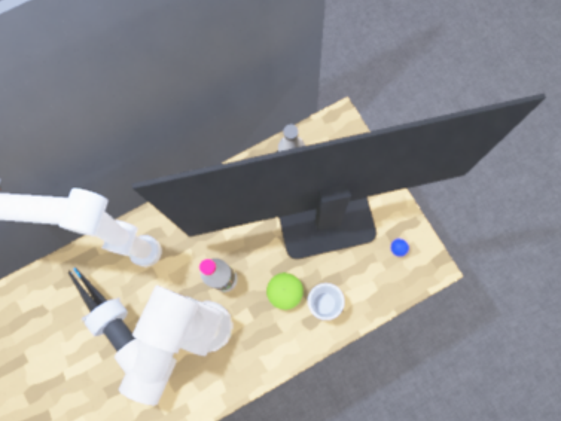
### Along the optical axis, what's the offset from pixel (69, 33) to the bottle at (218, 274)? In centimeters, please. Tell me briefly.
Roughly 17.4 cm farther from the camera.

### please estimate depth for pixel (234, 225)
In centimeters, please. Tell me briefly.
It's 106.6 cm away.

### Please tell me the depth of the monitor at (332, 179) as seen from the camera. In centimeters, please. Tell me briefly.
Looks like 89.3 cm.

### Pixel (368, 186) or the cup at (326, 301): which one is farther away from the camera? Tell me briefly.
My answer is the cup at (326, 301).

